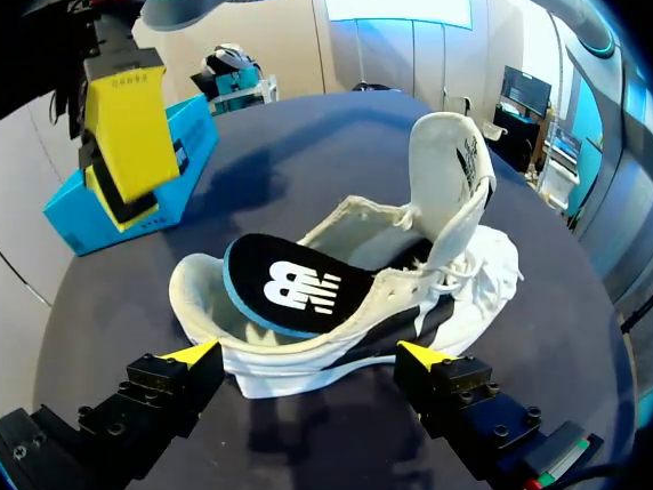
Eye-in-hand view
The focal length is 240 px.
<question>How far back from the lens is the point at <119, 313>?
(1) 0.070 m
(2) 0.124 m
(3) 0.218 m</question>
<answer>3</answer>
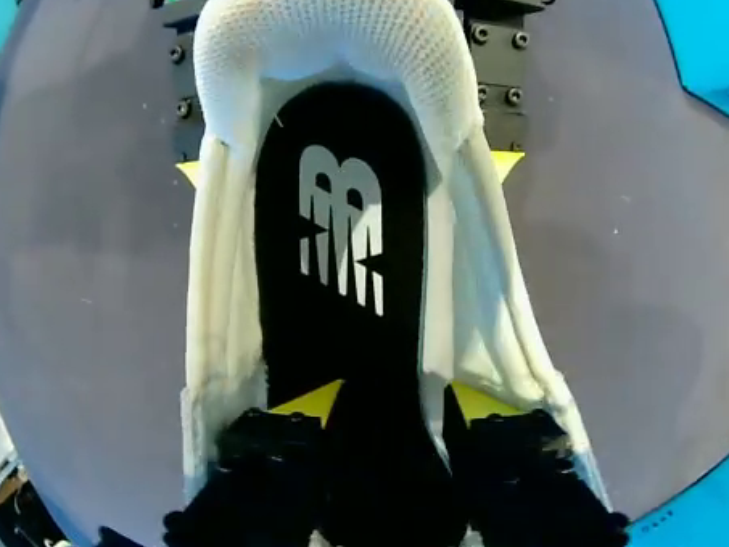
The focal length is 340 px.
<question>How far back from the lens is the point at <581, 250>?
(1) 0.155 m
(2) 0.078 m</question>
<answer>1</answer>
